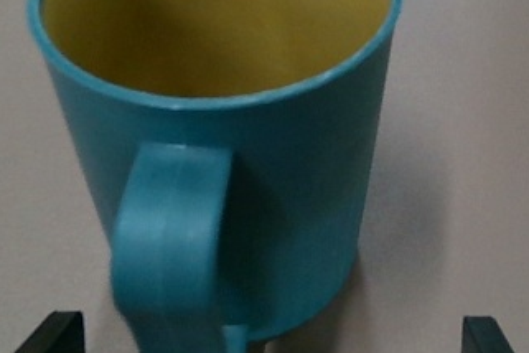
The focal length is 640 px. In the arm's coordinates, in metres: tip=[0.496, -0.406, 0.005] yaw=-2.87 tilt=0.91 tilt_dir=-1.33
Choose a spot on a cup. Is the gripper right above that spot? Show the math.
Cup: at (216, 114)
Spot straight below the gripper: (276, 326)
Offset right in the picture ≈ -0.009 m
Offset up in the picture ≈ 0.000 m
Picture right, in the arm's axes = (cos(yaw), sin(yaw)) = (cos(-2.87), sin(-2.87)) = (-0.963, -0.268)
Picture up, in the arm's axes = (-sin(yaw), cos(yaw)) = (0.268, -0.963)
Move = offset right · picture right + offset up · picture up = -0.009 · (-0.963, -0.268) + 0.000 · (0.268, -0.963) = (0.009, 0.002) m
Goal = tip + move = (0.496, -0.406) + (0.009, 0.002) = (0.505, -0.404) m
Length of the move = √(0.009² + 0.002²) = 0.009 m
Lined up (within 0.02 m)? 0.009 < 0.02, so yes
